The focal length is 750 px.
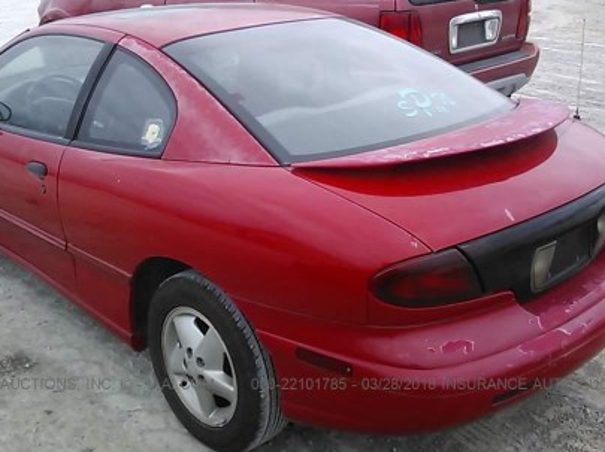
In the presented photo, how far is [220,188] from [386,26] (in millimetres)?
3059

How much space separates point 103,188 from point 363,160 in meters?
1.02

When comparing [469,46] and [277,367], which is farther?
[469,46]

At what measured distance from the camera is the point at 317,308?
7.20 ft

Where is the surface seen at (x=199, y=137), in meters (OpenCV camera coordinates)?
(-0.36, -0.30, 2.58)

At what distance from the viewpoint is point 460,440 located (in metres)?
2.81

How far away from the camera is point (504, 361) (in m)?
2.21

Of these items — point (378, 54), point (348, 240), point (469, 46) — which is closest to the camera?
point (348, 240)

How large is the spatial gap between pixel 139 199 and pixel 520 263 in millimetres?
1282

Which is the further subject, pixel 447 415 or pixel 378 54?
pixel 378 54

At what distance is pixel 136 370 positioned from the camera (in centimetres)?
323

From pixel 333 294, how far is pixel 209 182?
1.95 ft

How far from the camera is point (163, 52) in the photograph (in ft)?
9.41

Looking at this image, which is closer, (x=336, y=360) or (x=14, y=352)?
(x=336, y=360)

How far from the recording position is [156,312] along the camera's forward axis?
8.94 feet

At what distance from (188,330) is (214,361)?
0.15 meters

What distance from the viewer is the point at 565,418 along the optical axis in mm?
2934

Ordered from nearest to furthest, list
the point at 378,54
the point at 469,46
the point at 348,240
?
1. the point at 348,240
2. the point at 378,54
3. the point at 469,46

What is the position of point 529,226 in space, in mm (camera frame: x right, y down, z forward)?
(675, -1, 2316)

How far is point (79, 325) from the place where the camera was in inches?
141

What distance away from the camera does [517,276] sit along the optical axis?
2311 mm

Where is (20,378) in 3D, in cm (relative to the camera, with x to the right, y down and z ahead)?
(-121, 66, 316)

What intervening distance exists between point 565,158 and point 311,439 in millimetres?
1350
